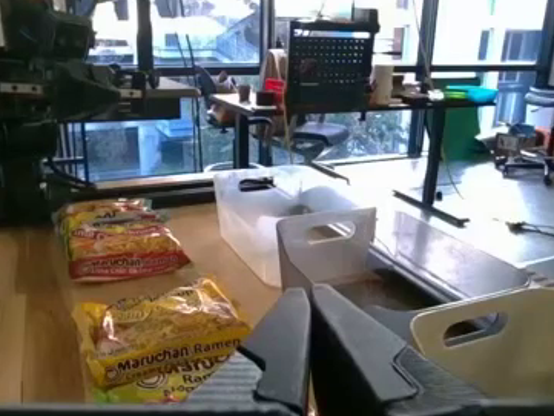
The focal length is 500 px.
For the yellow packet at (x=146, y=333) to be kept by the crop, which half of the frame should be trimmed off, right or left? Right.
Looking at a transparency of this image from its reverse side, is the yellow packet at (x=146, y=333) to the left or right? Right.
